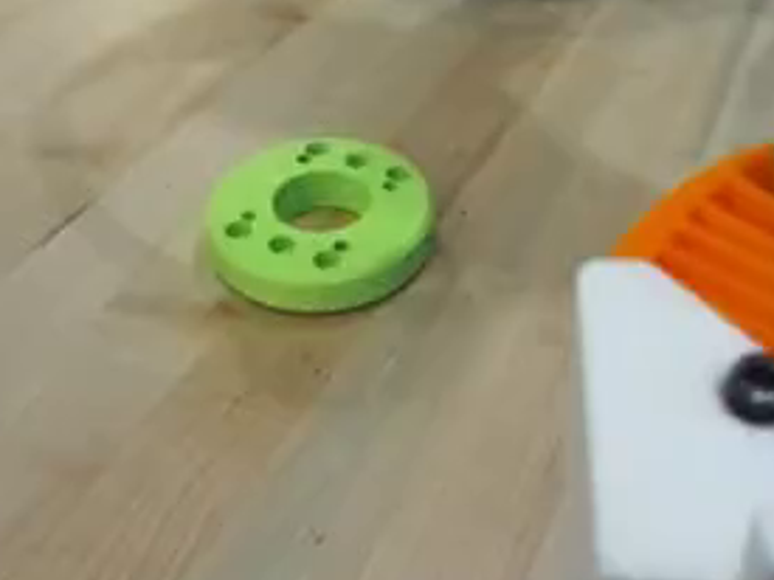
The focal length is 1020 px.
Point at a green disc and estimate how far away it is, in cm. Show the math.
Pixel: (322, 221)
Endpoints: (206, 225), (432, 225)
Span in pixels = 432 - 206 = 226 px
Actual span ≈ 8.5 cm
Distance from the camera = focal length · actual span / span in pixels = 1020 · 8.5 / 226 = 38.4 cm
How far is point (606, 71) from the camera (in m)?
0.533
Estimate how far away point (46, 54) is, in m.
0.515
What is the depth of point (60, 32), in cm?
53.4
